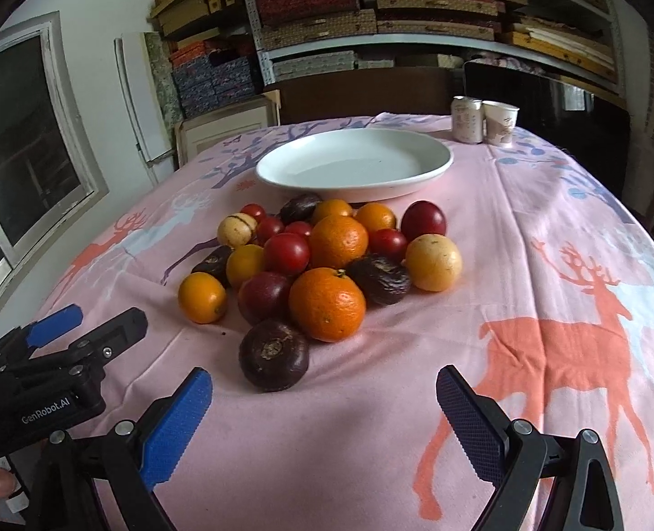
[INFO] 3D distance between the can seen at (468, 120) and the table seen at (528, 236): 0.327 metres
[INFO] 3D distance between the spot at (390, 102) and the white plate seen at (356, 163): 0.961 metres
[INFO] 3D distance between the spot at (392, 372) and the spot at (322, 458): 0.059 metres
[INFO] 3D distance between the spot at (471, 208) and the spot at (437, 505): 0.272 metres
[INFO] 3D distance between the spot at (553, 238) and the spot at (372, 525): 0.277 metres
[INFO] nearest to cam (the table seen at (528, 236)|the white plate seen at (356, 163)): the table
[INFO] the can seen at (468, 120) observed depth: 0.421 metres
